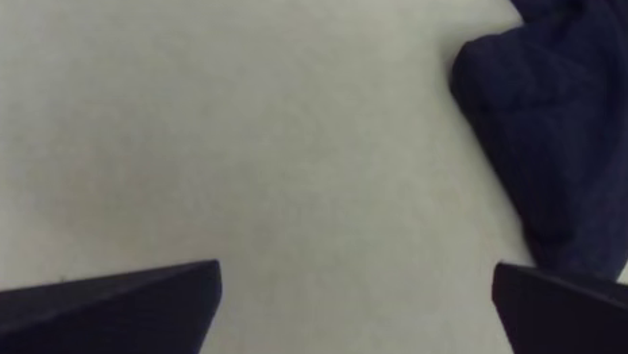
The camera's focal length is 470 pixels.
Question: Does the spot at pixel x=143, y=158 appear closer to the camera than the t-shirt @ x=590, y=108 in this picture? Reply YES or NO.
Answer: YES

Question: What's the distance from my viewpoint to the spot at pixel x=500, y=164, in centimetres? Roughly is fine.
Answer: 23 centimetres

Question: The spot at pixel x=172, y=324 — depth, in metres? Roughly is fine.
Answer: 0.09 metres

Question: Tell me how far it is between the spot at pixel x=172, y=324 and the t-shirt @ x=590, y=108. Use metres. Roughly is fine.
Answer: 0.26 metres

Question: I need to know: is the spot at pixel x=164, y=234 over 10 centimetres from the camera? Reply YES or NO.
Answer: YES

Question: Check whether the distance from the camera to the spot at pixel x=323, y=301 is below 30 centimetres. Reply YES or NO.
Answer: YES

